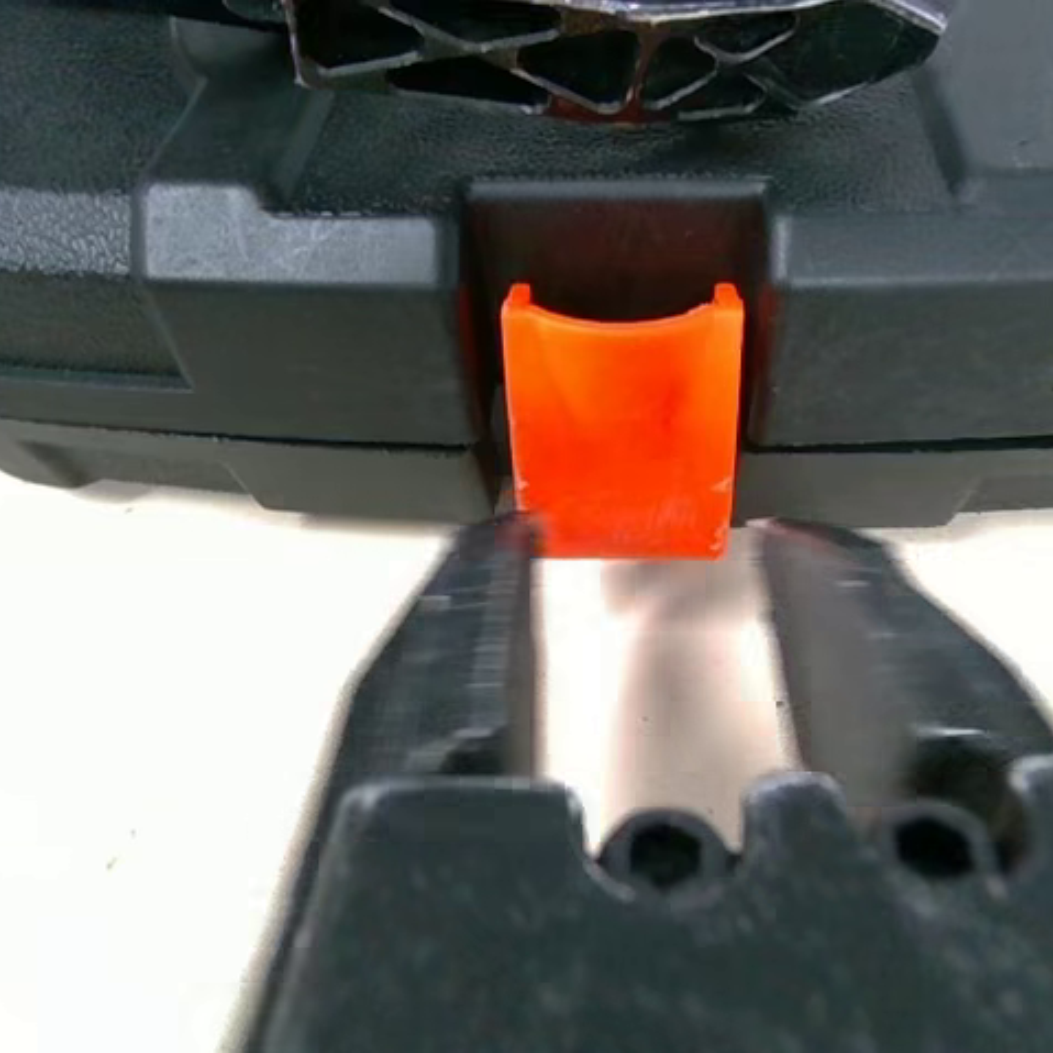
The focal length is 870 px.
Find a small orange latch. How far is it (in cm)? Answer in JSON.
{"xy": [621, 423], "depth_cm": 10.4}
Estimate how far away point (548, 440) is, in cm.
10.6
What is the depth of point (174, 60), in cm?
11.3
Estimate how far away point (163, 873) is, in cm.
11.2
